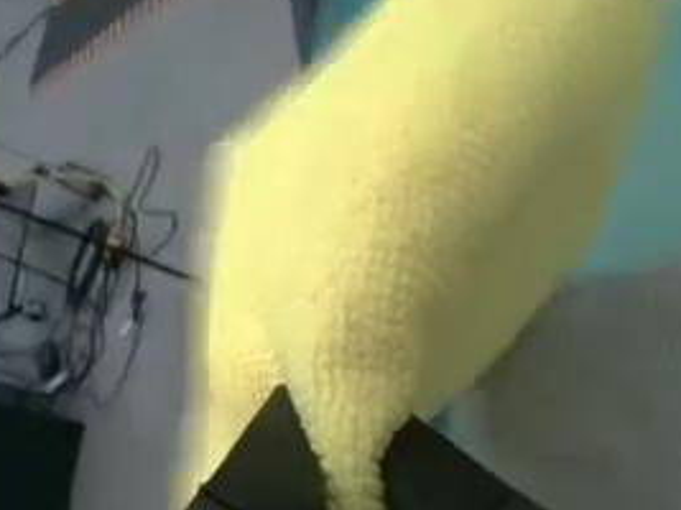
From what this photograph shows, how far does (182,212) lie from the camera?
7.139 ft

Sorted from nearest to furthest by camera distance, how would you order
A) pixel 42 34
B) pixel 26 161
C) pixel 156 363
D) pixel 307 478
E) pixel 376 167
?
pixel 307 478, pixel 376 167, pixel 156 363, pixel 26 161, pixel 42 34

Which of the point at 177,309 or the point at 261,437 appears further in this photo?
the point at 177,309

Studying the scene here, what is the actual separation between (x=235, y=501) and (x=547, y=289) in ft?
0.260

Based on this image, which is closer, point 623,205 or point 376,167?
point 376,167

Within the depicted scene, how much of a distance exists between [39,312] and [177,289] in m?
0.802

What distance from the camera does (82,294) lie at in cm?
245.7

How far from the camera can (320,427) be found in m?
0.088

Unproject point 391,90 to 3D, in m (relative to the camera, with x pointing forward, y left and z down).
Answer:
(0.112, -0.006, -0.022)

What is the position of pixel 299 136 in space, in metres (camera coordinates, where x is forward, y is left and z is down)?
(0.123, 0.006, -0.018)

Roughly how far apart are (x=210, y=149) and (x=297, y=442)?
2144 mm

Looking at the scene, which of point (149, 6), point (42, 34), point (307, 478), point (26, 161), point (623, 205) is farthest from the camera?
point (42, 34)

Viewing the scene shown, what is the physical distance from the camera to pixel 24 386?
7.911 ft

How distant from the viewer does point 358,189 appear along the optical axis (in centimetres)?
10.2

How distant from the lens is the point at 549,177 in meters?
0.115

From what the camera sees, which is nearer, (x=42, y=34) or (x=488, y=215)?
(x=488, y=215)

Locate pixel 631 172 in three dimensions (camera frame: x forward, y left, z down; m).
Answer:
(0.230, -0.077, -0.022)

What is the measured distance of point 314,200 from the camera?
10.9 cm

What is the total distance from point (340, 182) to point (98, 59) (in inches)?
122.46

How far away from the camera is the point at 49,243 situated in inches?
106.84

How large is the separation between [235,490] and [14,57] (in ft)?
13.799

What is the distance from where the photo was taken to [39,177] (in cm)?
288.7

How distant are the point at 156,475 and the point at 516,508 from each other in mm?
1910
